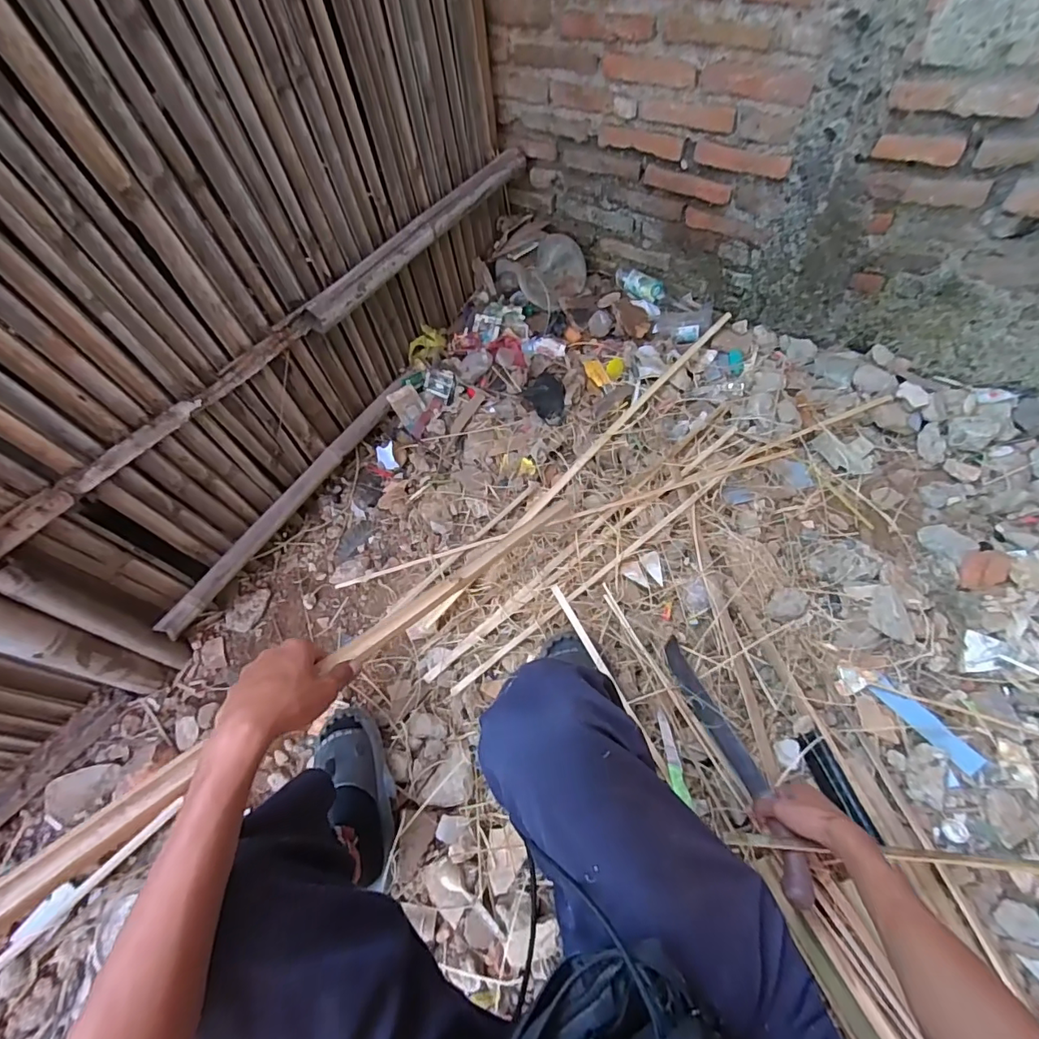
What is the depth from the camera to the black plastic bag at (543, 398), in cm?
122.9
